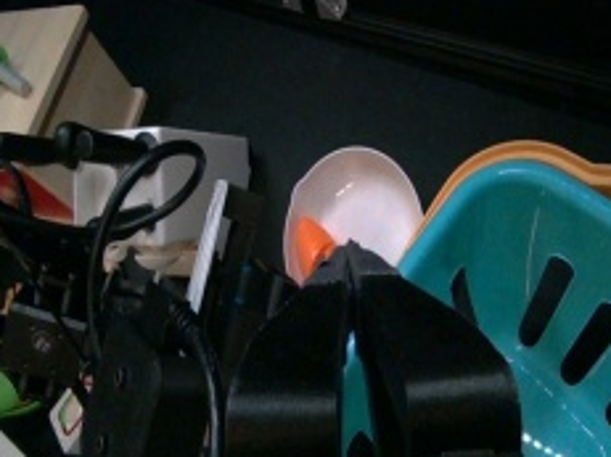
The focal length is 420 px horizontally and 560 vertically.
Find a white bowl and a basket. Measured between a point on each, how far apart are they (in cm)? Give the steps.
White bowl: at (355, 202), depth ≈ 37.1 cm
Basket: at (554, 276), depth ≈ 25.4 cm
Gap across the image ≈ 12.0 cm
Depth gap = 37.1 − 25.4 = 11.7 cm
Total distance = √(gap across the image² + depth gap²) = √(12.0² + 11.7²) = 16.8 cm
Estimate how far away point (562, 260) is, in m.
0.243
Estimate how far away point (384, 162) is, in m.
0.348
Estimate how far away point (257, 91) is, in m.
0.476
